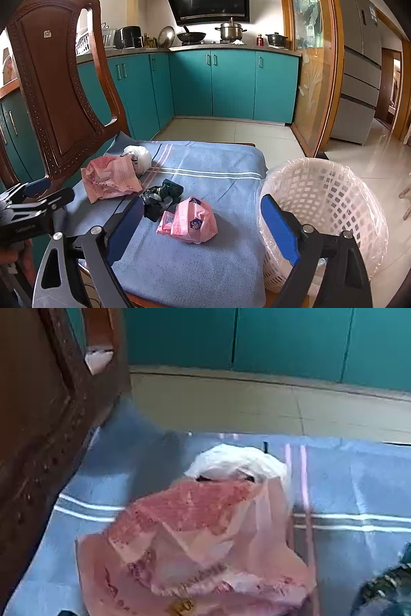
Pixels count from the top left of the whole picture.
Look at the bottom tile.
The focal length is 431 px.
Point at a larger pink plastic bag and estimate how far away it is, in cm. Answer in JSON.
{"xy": [198, 564], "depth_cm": 22.1}
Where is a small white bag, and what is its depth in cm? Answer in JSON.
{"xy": [236, 463], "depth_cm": 29.0}
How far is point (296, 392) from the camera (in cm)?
157.2
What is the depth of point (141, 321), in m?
1.452
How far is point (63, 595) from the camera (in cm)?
25.7
